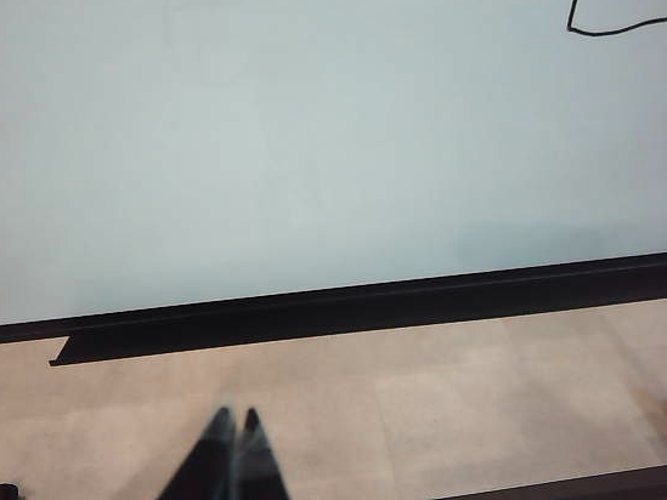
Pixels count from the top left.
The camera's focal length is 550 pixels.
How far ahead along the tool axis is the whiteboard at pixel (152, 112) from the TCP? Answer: Roughly 24.0 centimeters.
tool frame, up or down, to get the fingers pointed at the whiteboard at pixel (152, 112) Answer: Down.
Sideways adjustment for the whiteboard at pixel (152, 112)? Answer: Left by 7.1 centimeters.
